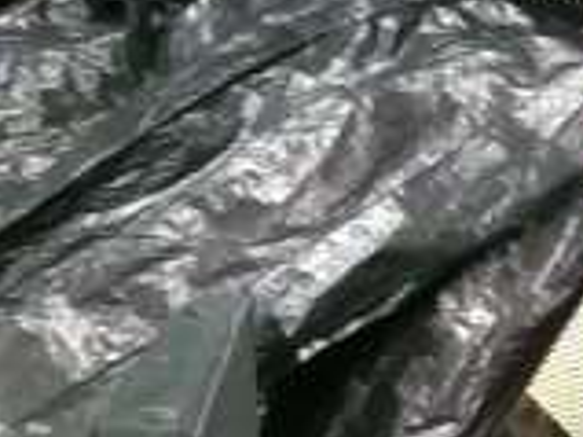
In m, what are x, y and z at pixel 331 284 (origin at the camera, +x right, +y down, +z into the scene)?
(0.007, 0.011, 0.134)

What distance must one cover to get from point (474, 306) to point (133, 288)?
6.1 cm

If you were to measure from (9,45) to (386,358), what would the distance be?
4.34 inches

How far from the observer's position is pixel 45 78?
17.8cm

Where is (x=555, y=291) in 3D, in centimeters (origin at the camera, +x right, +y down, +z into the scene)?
(4.6, 1.3, 13.4)

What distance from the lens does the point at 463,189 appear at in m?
0.137

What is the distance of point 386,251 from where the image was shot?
13.4 centimetres

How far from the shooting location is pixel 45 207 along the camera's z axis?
6.15 inches

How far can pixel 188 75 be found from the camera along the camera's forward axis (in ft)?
0.531

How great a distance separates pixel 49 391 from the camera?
0.461 feet

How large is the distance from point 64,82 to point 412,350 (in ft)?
0.310

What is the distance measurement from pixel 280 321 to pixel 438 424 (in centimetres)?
3.2

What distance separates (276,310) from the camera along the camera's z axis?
0.438ft

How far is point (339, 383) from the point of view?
5.51 inches

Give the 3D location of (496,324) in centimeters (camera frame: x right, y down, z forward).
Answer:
(3.5, 1.8, 13.4)

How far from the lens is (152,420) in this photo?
0.224 feet

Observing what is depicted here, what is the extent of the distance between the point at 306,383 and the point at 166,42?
0.080 m

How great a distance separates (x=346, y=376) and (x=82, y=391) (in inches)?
1.81
